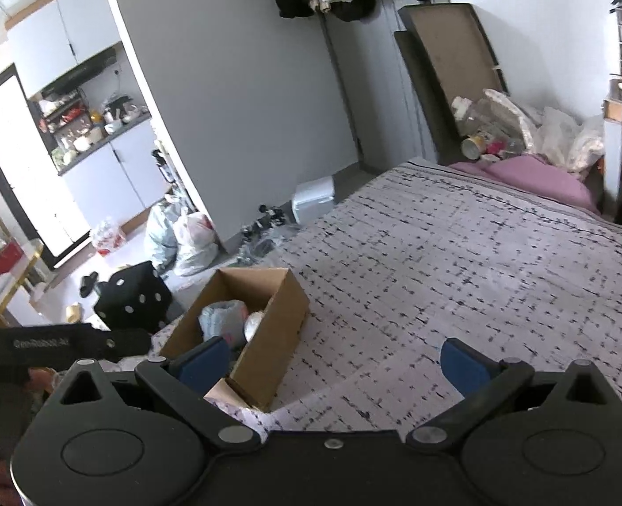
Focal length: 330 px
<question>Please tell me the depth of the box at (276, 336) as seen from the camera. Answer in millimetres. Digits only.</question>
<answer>435</answer>
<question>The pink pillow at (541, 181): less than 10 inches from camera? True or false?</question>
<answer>False</answer>
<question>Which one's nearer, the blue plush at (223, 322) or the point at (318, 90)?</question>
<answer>blue plush at (223, 322)</answer>
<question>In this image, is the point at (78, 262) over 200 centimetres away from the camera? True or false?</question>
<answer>True</answer>
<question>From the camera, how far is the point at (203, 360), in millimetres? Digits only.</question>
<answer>103</answer>
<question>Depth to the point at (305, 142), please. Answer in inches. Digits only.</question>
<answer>64.5</answer>
